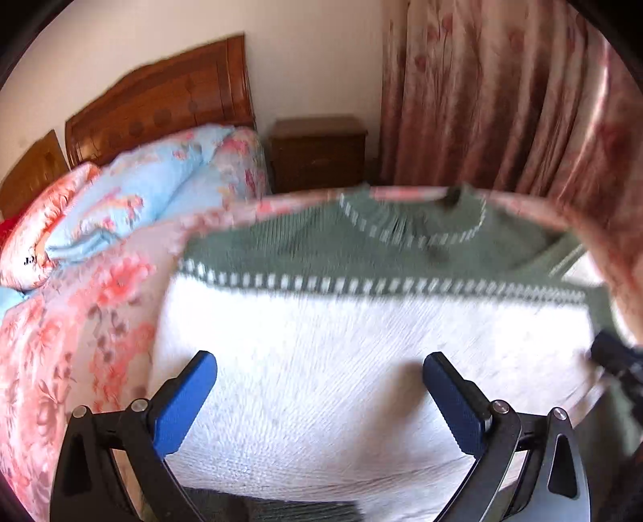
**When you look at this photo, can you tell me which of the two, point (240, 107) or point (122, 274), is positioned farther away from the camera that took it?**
Point (240, 107).

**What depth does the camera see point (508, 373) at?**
About 103 millimeters.

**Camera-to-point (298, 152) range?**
About 1086 millimeters.

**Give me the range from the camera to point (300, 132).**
About 1045 millimeters.

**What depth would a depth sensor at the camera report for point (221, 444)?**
About 87 millimeters.

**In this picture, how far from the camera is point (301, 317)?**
About 141 millimeters.

